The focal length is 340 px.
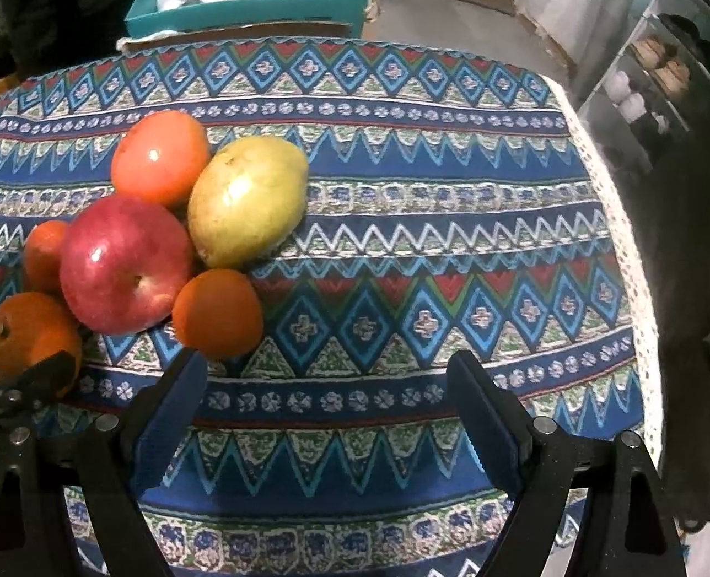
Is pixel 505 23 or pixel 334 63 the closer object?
pixel 334 63

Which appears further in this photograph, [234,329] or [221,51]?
[221,51]

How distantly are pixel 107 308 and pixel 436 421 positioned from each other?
17.4cm

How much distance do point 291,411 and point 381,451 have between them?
5.1cm

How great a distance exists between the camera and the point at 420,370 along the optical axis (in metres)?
0.18

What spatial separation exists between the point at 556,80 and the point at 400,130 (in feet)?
4.22

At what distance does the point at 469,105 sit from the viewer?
0.829ft

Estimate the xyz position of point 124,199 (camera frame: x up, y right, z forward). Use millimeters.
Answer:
(41, -108, 129)

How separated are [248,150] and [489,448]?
6.19 inches

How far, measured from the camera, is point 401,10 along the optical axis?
98.9cm

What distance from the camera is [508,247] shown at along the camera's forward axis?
21.7 centimetres

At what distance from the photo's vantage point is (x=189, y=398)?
3.64 inches

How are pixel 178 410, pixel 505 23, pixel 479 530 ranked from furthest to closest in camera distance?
pixel 505 23, pixel 479 530, pixel 178 410

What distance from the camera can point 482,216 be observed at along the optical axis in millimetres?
223

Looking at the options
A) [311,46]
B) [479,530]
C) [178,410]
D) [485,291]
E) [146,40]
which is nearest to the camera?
[178,410]

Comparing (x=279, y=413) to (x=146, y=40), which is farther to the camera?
(x=146, y=40)

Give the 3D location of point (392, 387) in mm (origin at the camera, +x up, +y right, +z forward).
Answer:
(-54, 21, 180)

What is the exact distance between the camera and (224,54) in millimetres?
220

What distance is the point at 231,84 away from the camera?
0.22m

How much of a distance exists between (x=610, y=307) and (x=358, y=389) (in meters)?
0.19

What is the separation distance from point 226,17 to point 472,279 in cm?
44.2

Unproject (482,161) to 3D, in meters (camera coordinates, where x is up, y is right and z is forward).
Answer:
(0.097, 0.101, 0.240)

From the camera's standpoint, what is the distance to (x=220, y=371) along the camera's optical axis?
0.17m
